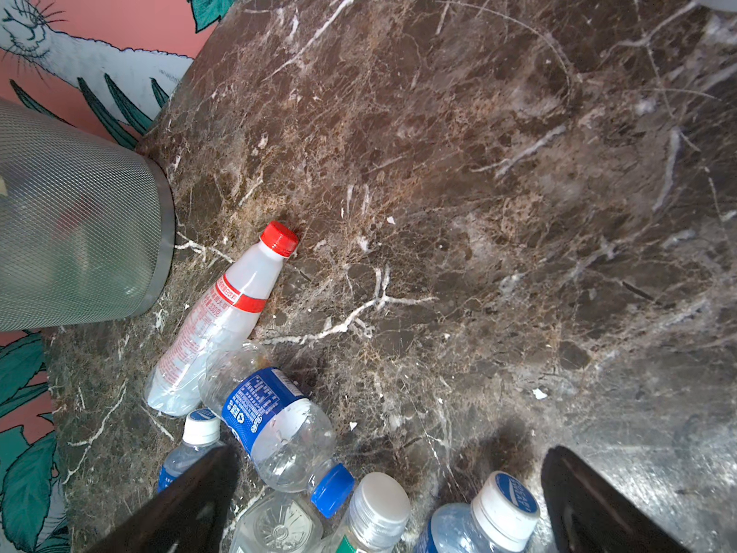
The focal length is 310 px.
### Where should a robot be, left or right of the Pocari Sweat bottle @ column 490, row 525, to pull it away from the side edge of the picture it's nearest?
left

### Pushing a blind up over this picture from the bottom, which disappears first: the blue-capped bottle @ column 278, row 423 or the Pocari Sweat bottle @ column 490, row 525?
the Pocari Sweat bottle

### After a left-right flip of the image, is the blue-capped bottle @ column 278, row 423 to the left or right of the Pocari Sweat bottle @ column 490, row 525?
right

